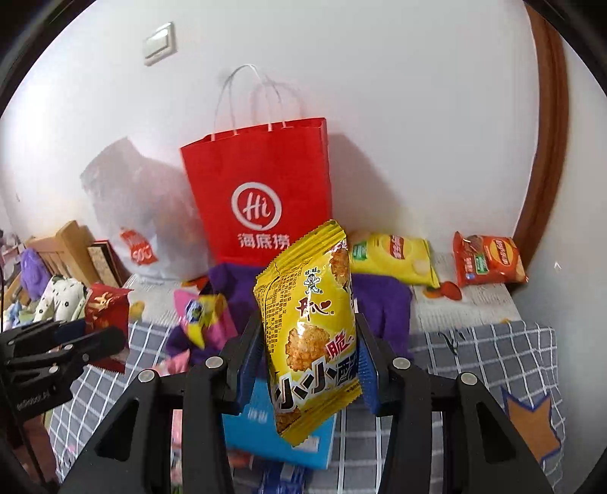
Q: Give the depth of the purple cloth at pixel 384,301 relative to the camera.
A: 35.6 cm.
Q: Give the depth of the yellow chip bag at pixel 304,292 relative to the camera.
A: 8.9 cm.
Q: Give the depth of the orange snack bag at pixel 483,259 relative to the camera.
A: 37.1 cm.
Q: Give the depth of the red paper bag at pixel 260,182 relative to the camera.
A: 32.4 cm.
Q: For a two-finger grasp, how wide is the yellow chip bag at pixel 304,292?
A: 3.7 cm.
